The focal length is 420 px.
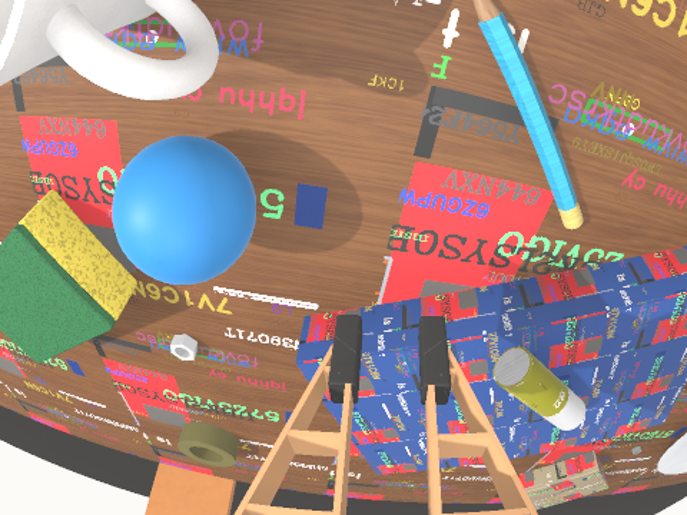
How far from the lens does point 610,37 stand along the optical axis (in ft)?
0.39

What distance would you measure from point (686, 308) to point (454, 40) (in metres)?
0.17

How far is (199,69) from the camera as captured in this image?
97 millimetres

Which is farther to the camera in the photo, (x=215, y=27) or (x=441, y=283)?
(x=441, y=283)

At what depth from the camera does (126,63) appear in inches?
3.06

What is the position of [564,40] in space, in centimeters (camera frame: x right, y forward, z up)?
(7.8, 12.4, 7.9)

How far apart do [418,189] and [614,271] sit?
10.9 cm

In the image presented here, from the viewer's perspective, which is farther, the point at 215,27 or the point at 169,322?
the point at 169,322

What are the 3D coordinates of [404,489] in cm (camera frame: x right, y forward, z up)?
(6.1, 40.4, -25.0)

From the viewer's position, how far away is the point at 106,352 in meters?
0.28

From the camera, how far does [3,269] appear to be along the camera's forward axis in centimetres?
18.0

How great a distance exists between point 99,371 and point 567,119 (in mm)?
362

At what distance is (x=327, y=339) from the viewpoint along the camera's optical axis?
21.1cm

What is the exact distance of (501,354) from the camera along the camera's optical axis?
18.9 cm

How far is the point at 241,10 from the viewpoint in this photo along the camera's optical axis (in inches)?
5.16

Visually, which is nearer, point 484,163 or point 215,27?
point 215,27

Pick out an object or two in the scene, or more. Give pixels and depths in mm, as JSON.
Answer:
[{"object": "book", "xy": [561, 318], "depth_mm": 173}, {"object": "sponge", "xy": [52, 282], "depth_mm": 180}, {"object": "battery", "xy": [538, 388], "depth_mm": 174}, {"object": "pencil", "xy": [530, 109], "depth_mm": 135}, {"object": "nut", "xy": [186, 344], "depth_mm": 249}, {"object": "ball", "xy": [183, 209], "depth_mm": 129}]

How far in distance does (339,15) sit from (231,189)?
71mm
